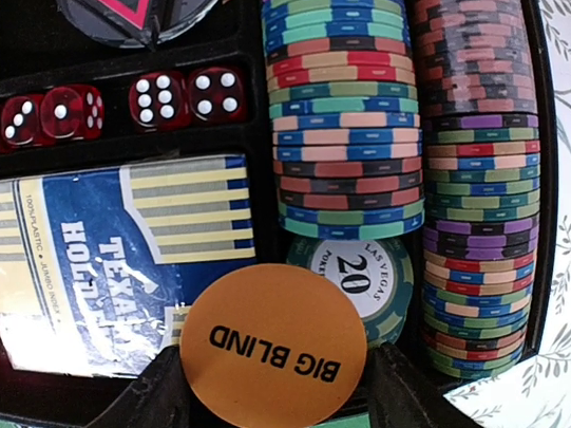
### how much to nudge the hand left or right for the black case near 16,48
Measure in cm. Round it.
It comes to 9 cm to the left.

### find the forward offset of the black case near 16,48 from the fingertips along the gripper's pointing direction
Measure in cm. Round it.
Looks like 5 cm.

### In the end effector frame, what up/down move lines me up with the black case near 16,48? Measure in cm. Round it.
You need 9 cm up.

